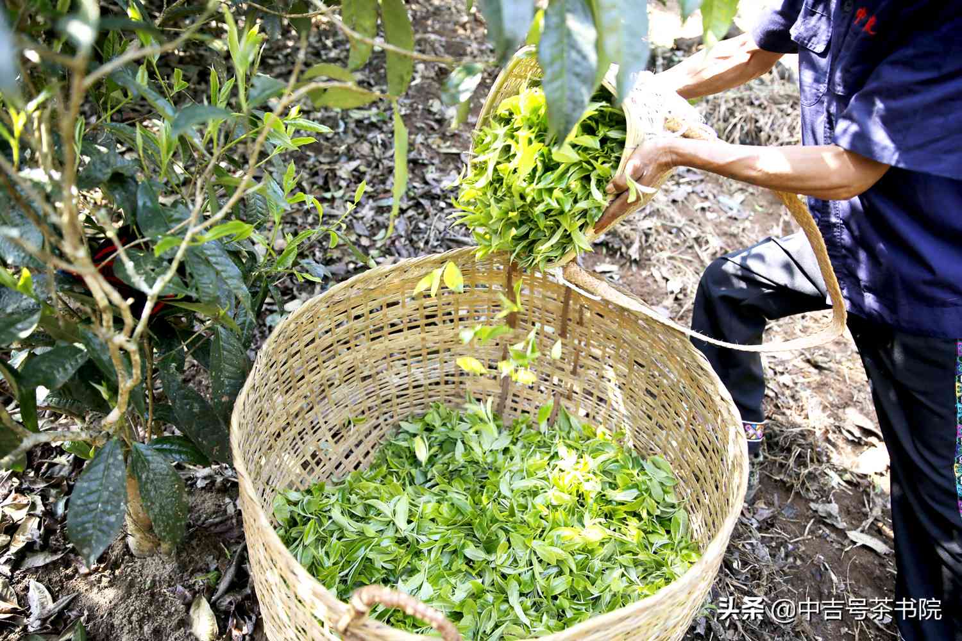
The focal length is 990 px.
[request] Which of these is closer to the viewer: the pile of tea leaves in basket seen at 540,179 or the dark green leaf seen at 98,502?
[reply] the dark green leaf
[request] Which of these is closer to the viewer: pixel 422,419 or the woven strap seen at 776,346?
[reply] the woven strap seen at 776,346
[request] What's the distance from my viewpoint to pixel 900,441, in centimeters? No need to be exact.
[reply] ~131 cm
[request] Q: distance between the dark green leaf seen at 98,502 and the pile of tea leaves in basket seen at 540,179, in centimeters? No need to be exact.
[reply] ~61 cm
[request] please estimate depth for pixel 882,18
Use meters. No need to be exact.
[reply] ~1.17 m
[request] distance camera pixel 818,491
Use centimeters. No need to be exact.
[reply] ~161 cm
